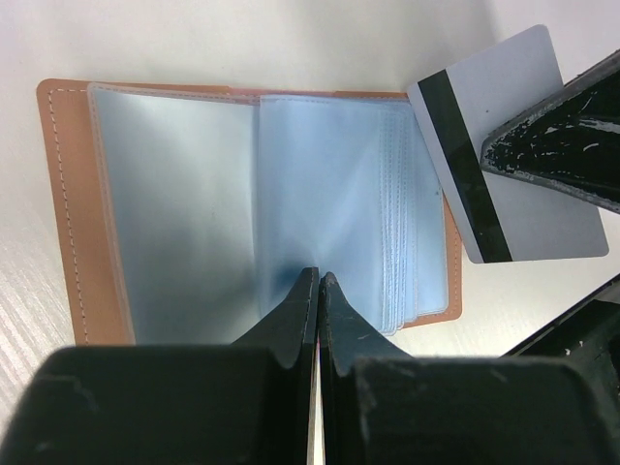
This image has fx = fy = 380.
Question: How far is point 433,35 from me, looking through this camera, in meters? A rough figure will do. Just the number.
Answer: 0.17

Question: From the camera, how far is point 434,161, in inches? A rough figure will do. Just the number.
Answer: 6

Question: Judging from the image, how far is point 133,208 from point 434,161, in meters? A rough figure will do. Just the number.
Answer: 0.12

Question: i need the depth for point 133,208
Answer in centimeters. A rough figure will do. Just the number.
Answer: 13

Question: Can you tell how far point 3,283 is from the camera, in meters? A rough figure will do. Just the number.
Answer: 0.13

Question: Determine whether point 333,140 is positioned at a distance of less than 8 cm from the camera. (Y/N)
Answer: N

